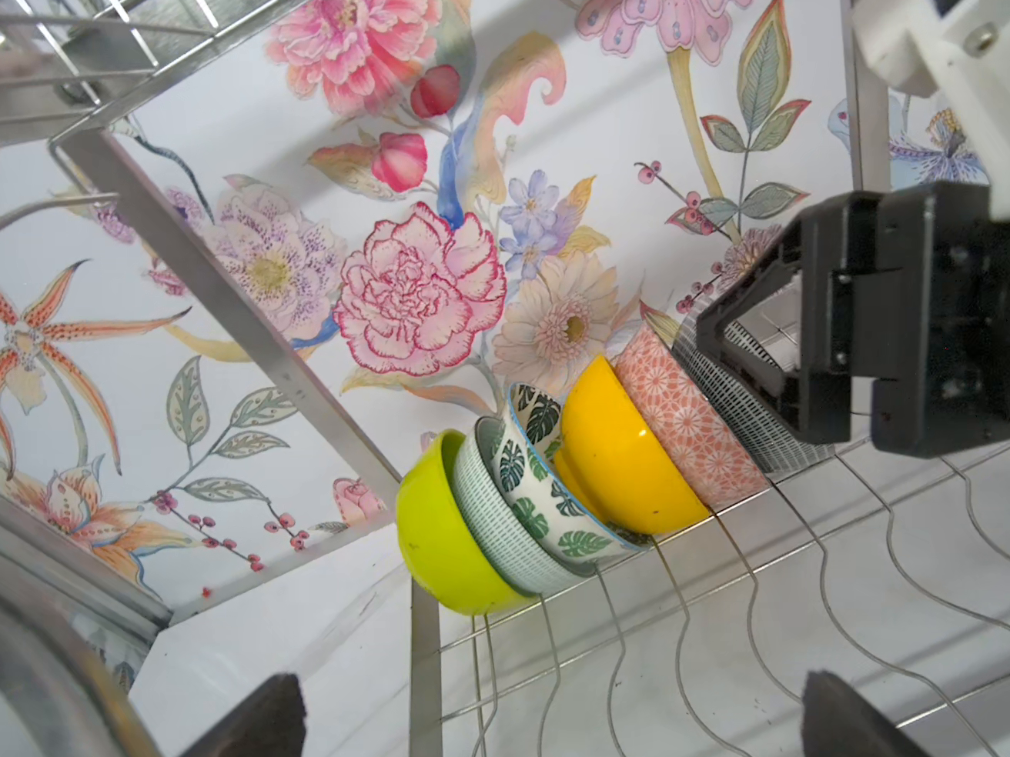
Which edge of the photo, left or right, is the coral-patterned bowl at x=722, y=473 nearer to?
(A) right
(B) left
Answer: A
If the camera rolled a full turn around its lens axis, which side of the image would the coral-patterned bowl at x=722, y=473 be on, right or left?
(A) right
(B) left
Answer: A
